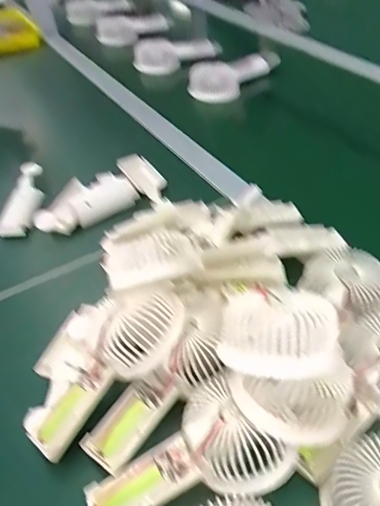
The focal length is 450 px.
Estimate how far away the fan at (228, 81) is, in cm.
84.8
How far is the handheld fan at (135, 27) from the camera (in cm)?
111.3
